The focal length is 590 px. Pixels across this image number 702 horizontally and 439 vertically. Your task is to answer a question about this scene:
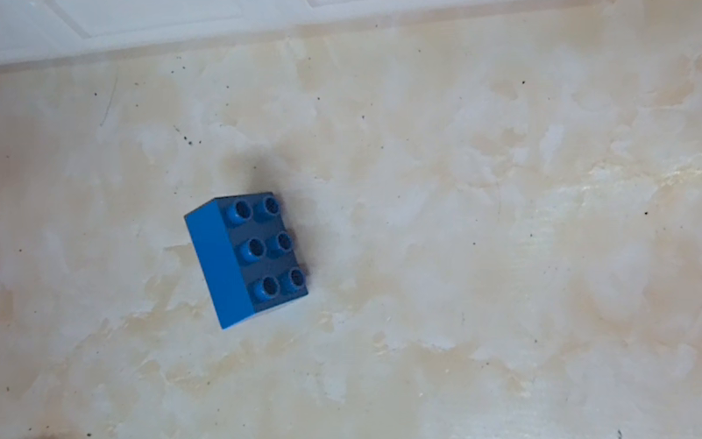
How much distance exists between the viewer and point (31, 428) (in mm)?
411

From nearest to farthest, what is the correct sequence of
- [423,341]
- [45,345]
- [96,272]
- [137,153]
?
[423,341], [137,153], [96,272], [45,345]

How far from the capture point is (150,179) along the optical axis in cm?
34.2

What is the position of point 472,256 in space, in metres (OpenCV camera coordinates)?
(0.050, 0.014, 0.240)

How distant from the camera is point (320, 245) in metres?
0.284

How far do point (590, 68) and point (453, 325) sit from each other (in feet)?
0.372

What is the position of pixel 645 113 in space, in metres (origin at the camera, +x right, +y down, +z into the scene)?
(0.106, -0.036, 0.193)

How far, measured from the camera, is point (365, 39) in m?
0.260

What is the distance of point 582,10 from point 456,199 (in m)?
0.087

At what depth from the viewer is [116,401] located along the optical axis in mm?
370

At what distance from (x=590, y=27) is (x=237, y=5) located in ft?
0.441

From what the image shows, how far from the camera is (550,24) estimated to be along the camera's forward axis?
21.0 centimetres

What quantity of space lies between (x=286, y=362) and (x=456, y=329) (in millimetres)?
90

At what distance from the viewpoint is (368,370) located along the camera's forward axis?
0.275 m

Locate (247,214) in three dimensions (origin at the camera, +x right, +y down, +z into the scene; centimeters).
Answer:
(-3.9, -0.3, 27.8)

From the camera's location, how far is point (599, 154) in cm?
20.4

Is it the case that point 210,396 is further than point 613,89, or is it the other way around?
point 210,396

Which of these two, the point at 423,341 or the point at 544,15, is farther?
the point at 423,341

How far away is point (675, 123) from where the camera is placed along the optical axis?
0.612 feet

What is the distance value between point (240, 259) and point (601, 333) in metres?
0.150

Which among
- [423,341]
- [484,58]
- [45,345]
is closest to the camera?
[484,58]

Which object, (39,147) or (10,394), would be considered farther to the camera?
(10,394)

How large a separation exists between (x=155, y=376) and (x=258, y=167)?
120 millimetres
